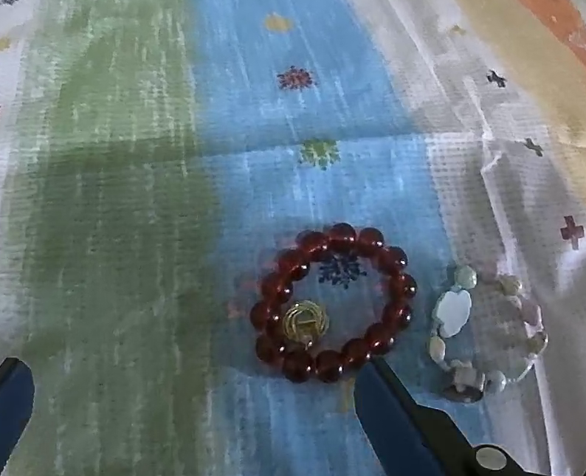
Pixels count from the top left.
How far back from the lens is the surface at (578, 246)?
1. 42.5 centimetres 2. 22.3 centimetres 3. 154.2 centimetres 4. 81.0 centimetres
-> 2
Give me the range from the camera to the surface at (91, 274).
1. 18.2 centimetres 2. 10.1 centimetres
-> 1
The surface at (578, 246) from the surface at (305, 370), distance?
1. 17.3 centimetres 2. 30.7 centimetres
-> 1
